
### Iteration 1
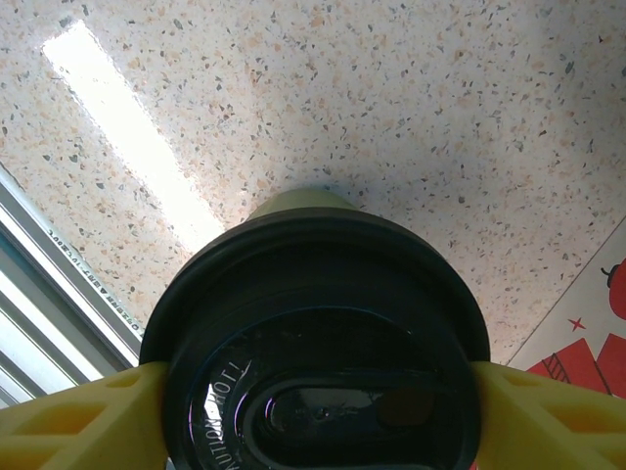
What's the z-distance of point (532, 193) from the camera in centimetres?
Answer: 19.4 centimetres

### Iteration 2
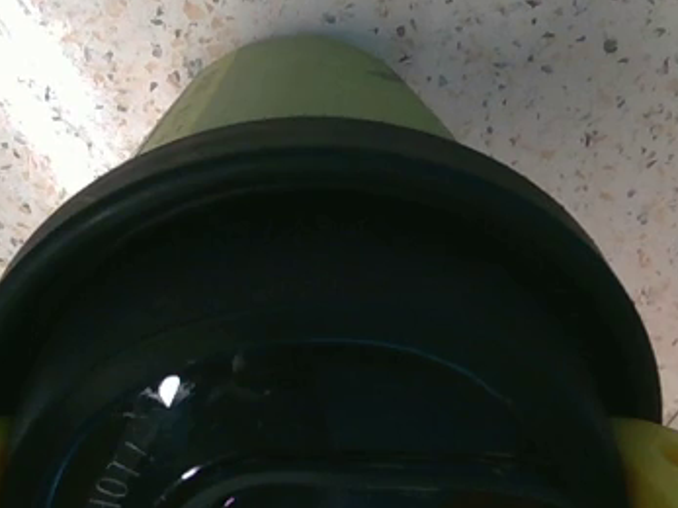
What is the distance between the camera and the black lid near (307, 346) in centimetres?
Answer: 7.4 centimetres
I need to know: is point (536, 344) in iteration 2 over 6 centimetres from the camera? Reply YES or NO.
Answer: YES
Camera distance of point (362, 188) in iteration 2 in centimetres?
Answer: 8.2 centimetres

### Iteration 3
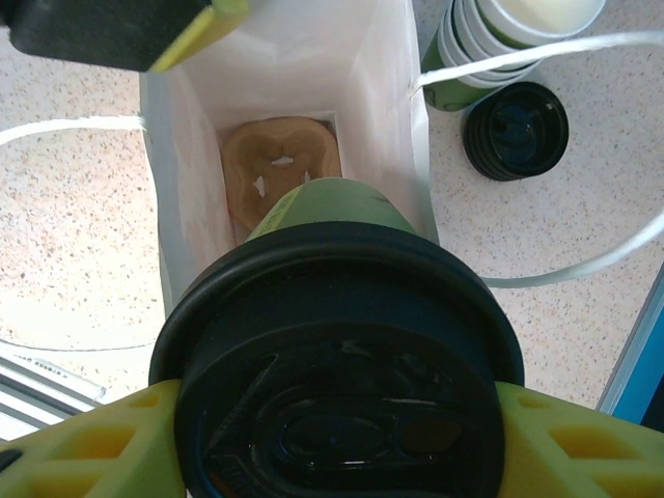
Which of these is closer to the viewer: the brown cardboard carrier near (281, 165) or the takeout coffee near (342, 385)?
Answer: the takeout coffee
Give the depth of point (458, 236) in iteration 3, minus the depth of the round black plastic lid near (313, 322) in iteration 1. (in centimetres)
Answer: 35.5 centimetres
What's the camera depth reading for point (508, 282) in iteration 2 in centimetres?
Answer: 8.5 centimetres

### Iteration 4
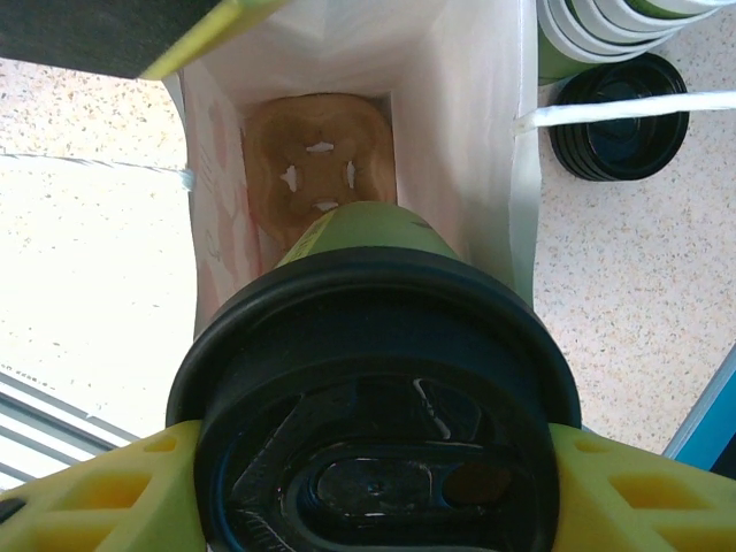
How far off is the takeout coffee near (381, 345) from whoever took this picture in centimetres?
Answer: 7.2 centimetres
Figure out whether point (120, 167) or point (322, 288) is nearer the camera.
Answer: point (322, 288)
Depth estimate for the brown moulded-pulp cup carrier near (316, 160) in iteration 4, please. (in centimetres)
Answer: 34.5 centimetres
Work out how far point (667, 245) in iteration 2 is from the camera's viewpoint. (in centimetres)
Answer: 21.5 centimetres
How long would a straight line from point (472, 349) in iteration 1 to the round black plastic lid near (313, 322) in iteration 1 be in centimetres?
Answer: 4.3 centimetres
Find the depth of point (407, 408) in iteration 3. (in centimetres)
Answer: 7.7 centimetres
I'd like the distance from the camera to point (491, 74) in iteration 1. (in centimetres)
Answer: 17.3 centimetres
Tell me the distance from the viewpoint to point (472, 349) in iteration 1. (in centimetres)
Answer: 9.3 centimetres
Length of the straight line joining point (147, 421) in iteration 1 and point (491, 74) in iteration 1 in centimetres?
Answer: 18.6 centimetres
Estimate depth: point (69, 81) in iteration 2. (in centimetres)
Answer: 18.0 centimetres
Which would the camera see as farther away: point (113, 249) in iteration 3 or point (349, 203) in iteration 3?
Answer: point (113, 249) in iteration 3
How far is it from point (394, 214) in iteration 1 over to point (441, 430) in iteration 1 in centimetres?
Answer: 12.5 centimetres
